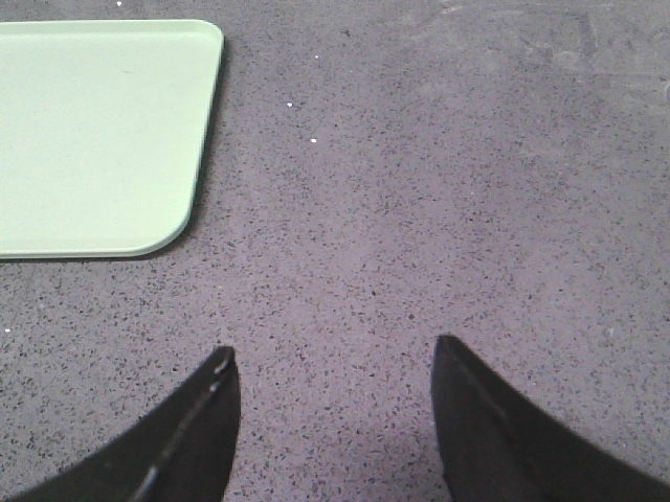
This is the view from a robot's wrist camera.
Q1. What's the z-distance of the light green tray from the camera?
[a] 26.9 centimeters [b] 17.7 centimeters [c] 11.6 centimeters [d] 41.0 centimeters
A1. [d] 41.0 centimeters

